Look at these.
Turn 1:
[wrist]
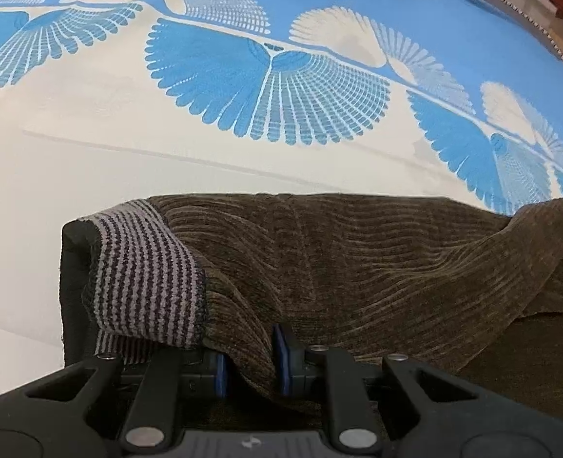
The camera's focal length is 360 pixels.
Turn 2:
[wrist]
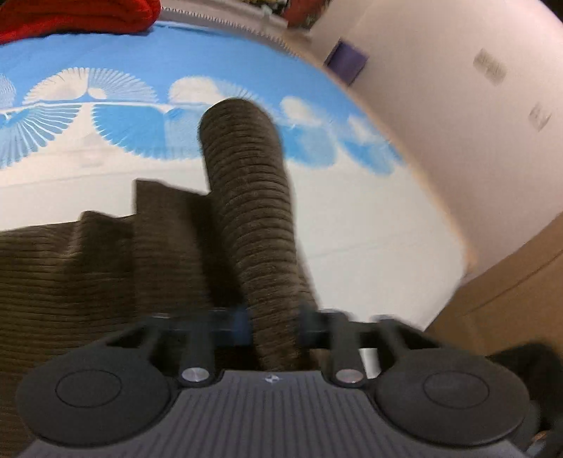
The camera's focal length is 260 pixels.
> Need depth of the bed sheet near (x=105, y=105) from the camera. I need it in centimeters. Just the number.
34.3
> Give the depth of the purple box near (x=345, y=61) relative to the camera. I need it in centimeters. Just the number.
119.3
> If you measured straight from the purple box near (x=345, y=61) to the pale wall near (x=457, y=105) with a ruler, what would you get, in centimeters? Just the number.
66.1
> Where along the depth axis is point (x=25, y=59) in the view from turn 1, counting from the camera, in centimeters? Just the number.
27.0
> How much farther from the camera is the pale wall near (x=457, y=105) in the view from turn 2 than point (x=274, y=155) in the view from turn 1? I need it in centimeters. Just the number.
61.6
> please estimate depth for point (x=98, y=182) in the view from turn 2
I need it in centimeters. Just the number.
27.1
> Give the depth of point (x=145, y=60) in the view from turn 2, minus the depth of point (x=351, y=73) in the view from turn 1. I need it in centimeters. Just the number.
9.2
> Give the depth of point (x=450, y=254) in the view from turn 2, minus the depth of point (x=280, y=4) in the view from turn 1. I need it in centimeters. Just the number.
23.3
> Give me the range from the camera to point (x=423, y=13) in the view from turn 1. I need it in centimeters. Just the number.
58.1
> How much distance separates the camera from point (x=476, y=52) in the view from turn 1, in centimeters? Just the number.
57.5
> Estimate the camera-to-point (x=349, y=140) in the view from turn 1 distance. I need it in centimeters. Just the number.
33.0
